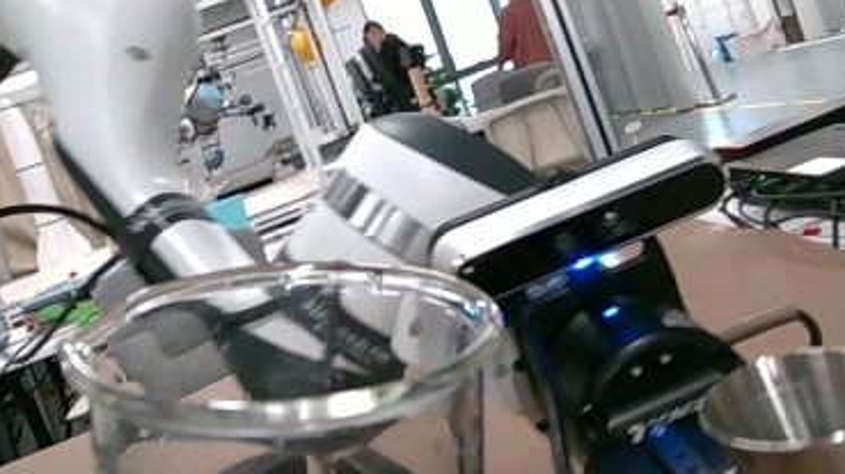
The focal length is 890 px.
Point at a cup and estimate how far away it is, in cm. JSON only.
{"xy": [287, 413], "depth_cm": 9.0}
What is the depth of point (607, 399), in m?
0.271
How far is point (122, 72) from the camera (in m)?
0.464
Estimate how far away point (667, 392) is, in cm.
27.0
